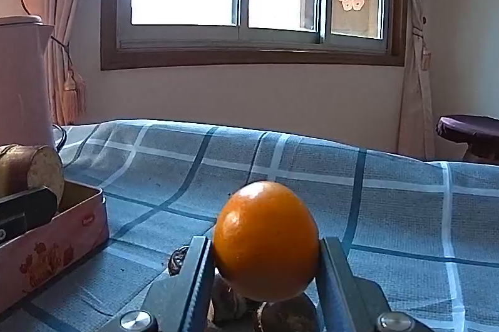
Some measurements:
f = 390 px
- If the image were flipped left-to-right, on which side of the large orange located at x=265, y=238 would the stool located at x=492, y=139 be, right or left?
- left
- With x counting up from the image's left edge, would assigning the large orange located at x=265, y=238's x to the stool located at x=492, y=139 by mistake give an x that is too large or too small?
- too small
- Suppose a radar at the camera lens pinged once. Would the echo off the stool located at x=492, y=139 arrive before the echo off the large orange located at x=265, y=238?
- no
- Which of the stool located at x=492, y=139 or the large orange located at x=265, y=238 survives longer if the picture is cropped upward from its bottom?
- the stool
